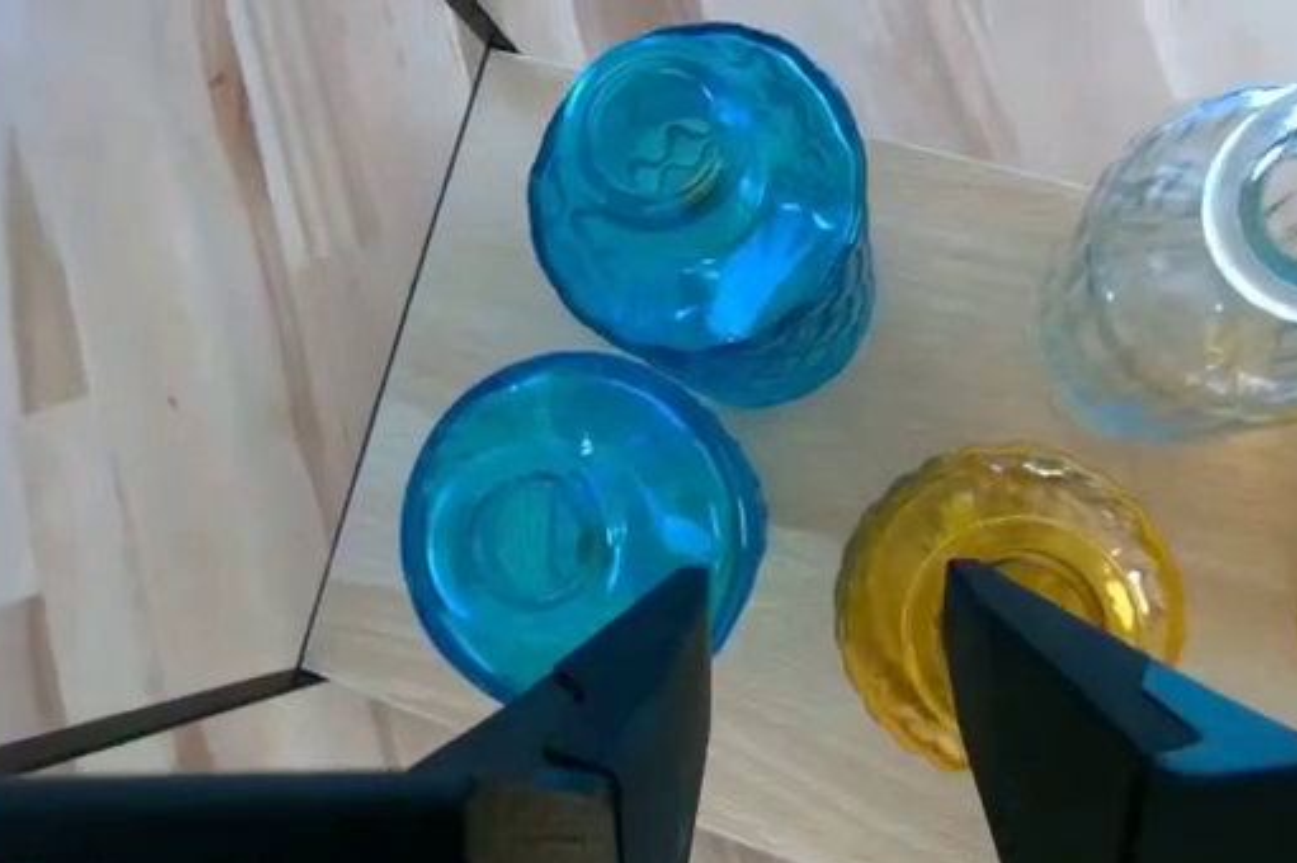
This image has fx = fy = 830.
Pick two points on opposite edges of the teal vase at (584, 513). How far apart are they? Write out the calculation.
Actual size ≈ 6.7 cm
Edge pixels: (398, 558), (751, 473)
Size in pixels = √((751 − 398)² + (558 − 473)²) = 363 px
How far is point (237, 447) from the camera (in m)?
0.307
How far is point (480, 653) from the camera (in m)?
0.148
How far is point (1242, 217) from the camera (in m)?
0.125
